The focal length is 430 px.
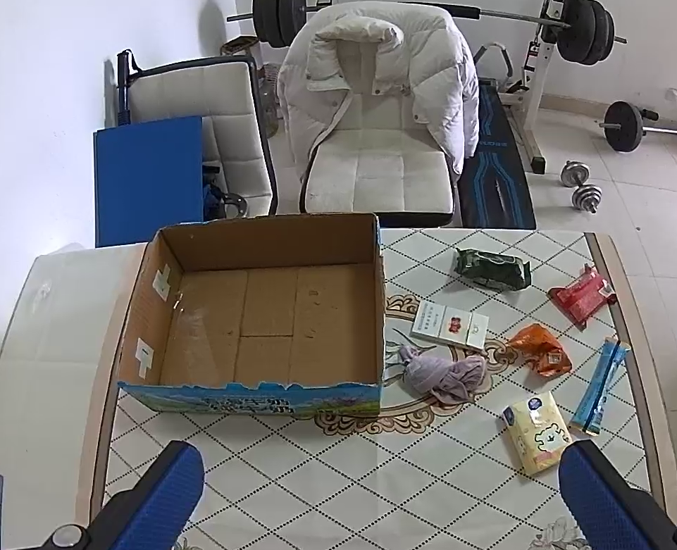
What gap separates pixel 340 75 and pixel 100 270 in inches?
34.87

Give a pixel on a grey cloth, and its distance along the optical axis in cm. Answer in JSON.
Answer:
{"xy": [444, 377], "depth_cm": 53.2}

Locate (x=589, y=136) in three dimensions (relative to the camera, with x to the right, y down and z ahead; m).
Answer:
(1.369, -0.809, 2.033)

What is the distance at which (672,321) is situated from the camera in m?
1.340

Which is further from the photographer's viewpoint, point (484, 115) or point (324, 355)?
point (484, 115)

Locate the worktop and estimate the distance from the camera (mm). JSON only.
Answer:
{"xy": [377, 514], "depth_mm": 471}

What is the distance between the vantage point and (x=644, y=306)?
139.2 centimetres

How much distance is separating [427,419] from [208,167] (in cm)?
95.8

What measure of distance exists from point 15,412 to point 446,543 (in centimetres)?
73.3

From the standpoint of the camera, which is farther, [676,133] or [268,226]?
[676,133]

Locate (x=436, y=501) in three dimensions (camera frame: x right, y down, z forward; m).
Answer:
(0.118, 0.281, 0.473)

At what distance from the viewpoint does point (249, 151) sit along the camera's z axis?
1.138 meters

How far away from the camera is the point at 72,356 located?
2.091ft

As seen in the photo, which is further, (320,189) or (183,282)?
(320,189)

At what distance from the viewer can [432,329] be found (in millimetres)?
607

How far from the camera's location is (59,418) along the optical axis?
0.571m

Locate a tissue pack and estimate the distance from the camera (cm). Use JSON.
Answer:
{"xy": [537, 433], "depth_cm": 46.8}

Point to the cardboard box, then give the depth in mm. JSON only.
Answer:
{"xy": [258, 317], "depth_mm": 641}

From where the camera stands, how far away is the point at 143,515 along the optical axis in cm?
8.3

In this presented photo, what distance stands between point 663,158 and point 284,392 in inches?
101.17

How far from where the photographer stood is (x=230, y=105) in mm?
1046
